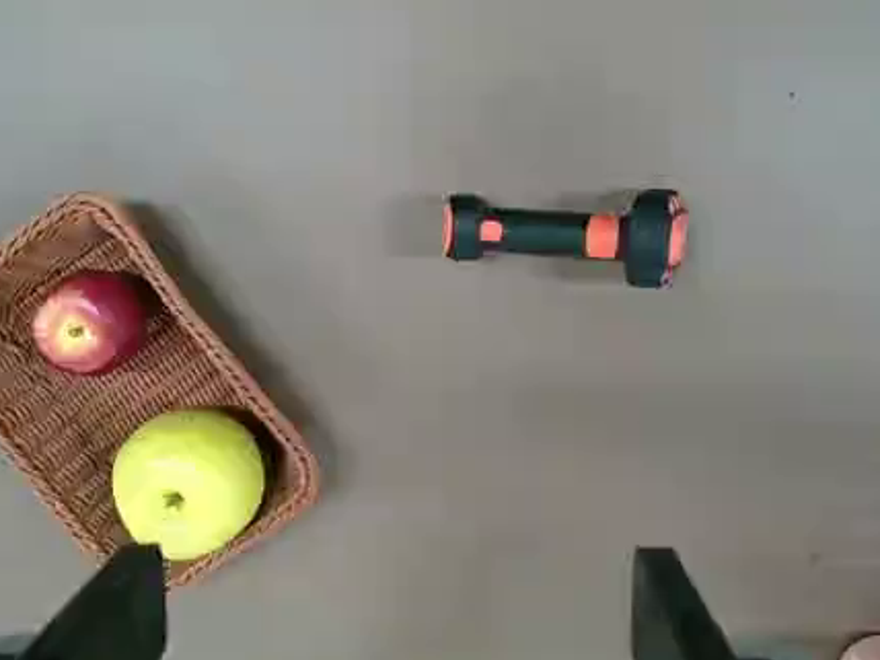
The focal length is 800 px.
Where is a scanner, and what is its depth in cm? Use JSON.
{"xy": [564, 231], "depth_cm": 57.6}
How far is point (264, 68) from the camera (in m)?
0.624
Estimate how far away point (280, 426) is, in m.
0.609
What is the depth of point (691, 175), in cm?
64.0
